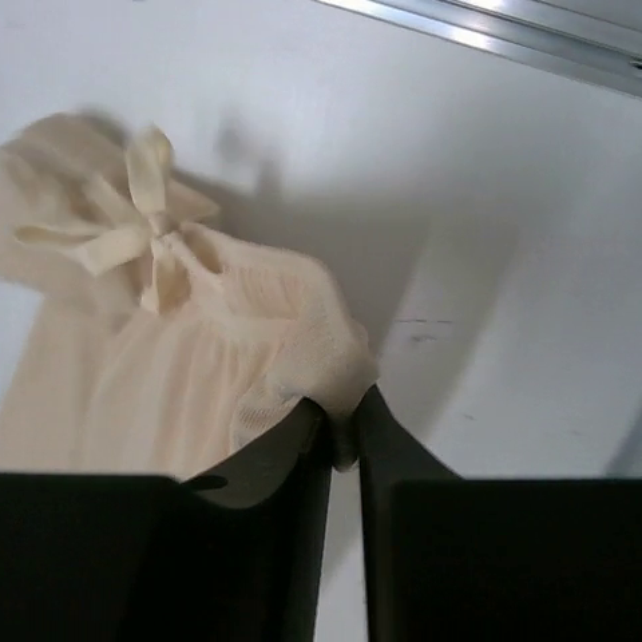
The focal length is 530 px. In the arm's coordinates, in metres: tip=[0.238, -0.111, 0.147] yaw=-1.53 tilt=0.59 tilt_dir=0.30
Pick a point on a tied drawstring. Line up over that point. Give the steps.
Tied drawstring: at (141, 221)
Going straight down, the gripper lands at: (345, 387)
Offset right in the picture: about -0.133 m
Offset up in the picture: about 0.029 m
Picture right, in the arm's axes = (cos(yaw), sin(yaw)) = (cos(-1.53), sin(-1.53)) = (0.041, -0.999)
Picture up, in the arm's axes = (-sin(yaw), cos(yaw)) = (0.999, 0.041)
Move = offset right * picture right + offset up * picture up = -0.133 * (0.041, -0.999) + 0.029 * (0.999, 0.041) = (0.024, 0.134) m
New position = tip + move = (0.238, -0.111) + (0.024, 0.134) = (0.262, 0.023) m
Distance to move = sqrt(0.024^2 + 0.134^2) = 0.136 m
Lined up already (within 0.02 m)? 0.136 >= 0.02, so no
